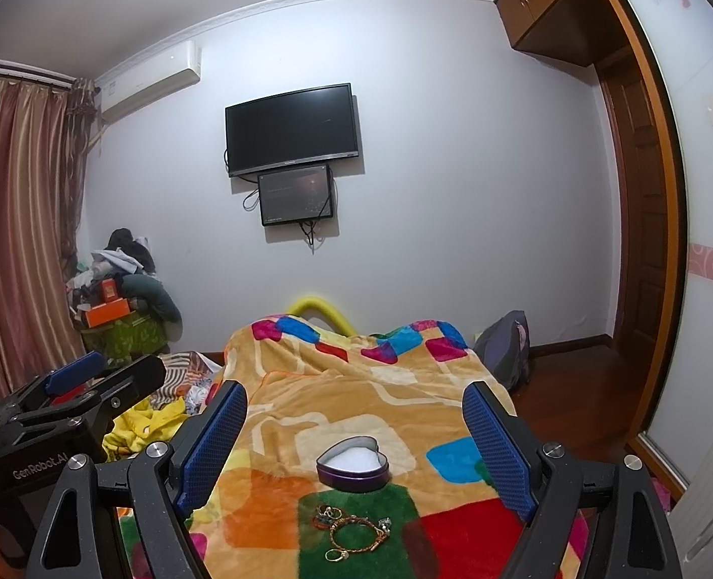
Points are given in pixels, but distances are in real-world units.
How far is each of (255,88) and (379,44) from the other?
0.785m

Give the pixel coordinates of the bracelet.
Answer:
(357, 533)

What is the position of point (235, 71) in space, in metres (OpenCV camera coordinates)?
(-0.741, -1.373, 1.484)

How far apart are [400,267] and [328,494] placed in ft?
4.717

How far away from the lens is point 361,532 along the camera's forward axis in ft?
0.922

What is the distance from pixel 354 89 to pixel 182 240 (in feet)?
4.482

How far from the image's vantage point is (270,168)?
5.071ft

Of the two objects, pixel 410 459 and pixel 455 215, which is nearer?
pixel 410 459

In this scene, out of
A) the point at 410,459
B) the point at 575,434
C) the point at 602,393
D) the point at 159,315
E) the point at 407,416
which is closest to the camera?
the point at 410,459

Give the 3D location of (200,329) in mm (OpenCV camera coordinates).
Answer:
(-1014, 253, 1831)

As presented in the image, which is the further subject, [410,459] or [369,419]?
[369,419]

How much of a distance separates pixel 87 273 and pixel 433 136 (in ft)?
7.732

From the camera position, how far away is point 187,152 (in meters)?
1.602

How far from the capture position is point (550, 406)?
1299 millimetres

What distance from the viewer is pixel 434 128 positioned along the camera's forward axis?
5.033 ft

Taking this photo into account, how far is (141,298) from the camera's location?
1.551m

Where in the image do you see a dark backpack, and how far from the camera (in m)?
(505, 347), 1.473 m

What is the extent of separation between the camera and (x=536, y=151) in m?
1.524

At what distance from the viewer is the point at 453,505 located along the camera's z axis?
29.6cm
